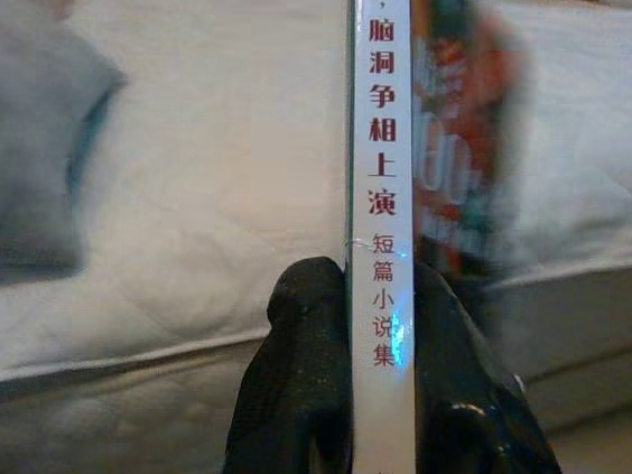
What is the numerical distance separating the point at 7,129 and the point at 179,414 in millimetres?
314

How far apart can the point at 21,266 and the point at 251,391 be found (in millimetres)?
419

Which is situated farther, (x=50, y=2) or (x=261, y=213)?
(x=50, y=2)

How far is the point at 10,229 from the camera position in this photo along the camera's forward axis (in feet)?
1.27

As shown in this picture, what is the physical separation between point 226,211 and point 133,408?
21.5cm

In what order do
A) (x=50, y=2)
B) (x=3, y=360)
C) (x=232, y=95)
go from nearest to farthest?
(x=3, y=360), (x=232, y=95), (x=50, y=2)

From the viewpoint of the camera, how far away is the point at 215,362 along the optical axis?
0.44 metres

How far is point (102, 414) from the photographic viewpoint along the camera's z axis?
1.459ft

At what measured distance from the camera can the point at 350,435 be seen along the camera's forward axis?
6.3cm

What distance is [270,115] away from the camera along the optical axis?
1.883 ft

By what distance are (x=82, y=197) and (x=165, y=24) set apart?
51.8cm

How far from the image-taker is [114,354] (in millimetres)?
415

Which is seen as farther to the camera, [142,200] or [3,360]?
[142,200]

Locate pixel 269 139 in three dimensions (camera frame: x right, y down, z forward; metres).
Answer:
(-0.053, -0.112, 0.536)

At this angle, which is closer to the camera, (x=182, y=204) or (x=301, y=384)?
(x=301, y=384)

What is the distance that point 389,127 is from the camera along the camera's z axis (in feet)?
0.25

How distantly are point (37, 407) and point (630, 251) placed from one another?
2.008ft

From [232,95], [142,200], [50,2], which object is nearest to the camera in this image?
[142,200]

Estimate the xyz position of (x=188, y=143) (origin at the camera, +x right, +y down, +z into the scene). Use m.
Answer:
(-0.149, -0.109, 0.547)

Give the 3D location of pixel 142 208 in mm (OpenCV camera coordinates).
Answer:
(-176, -28, 471)

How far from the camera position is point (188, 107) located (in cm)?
61.8

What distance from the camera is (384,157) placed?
0.07 meters
